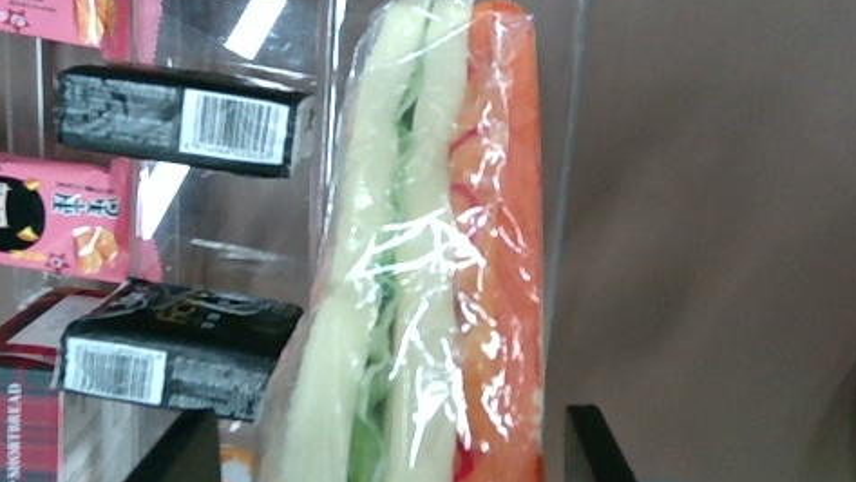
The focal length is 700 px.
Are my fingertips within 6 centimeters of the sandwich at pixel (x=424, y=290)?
Yes

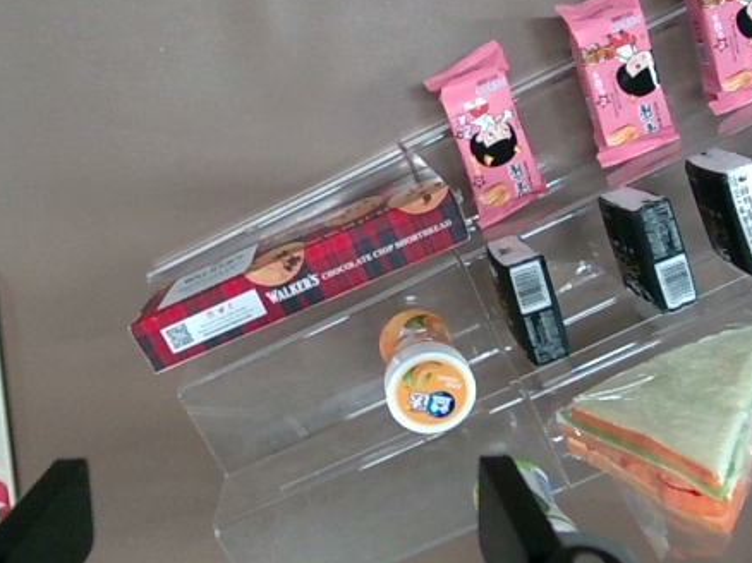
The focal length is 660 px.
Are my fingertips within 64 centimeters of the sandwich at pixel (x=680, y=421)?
Yes

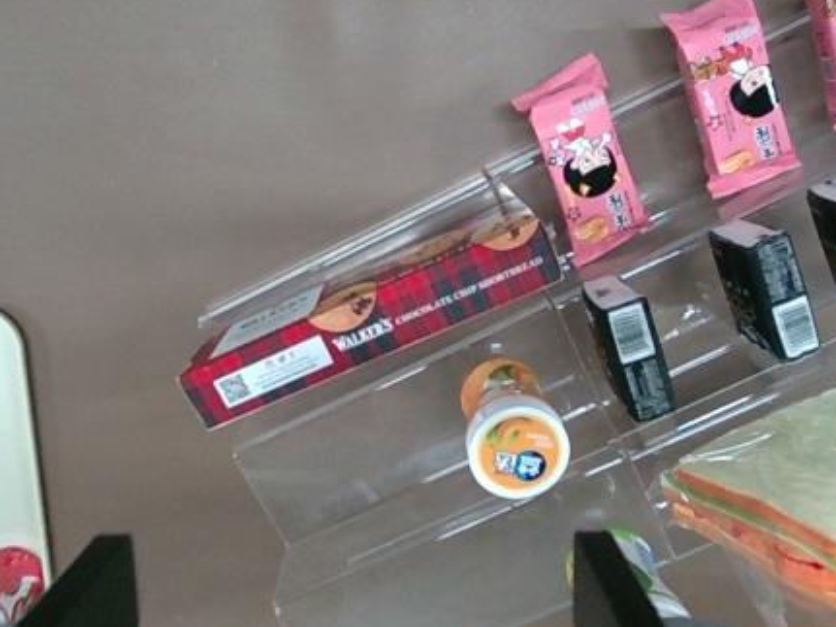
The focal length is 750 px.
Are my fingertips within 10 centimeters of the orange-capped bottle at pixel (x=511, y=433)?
No

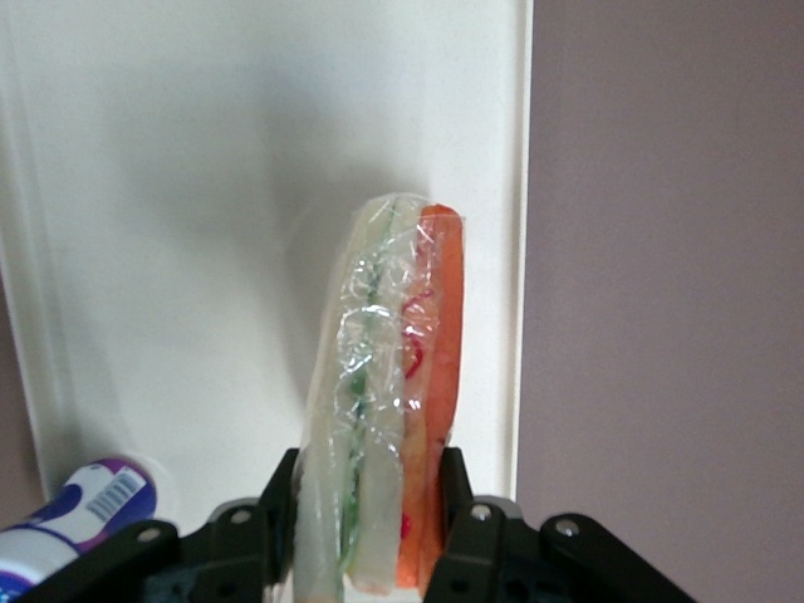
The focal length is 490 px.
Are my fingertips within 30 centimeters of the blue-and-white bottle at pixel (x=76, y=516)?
Yes

